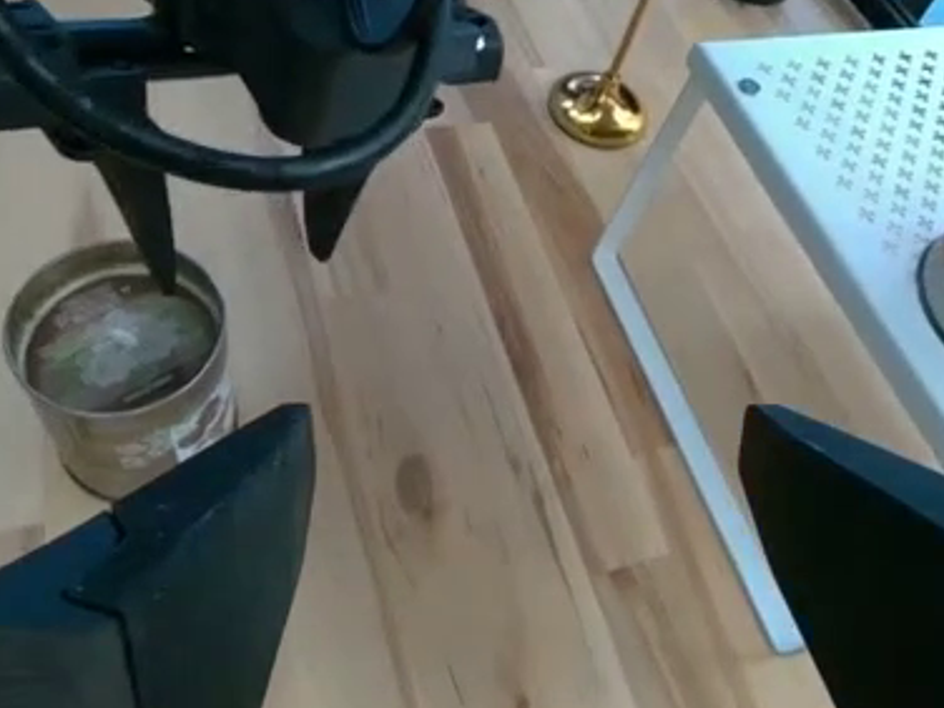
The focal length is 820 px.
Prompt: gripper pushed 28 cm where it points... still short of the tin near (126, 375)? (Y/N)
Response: N.

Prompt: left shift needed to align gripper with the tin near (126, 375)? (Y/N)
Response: Y.

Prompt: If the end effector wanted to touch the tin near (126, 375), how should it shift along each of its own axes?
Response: 13.9 cm left, 8.0 cm down, 17.9 cm forward.

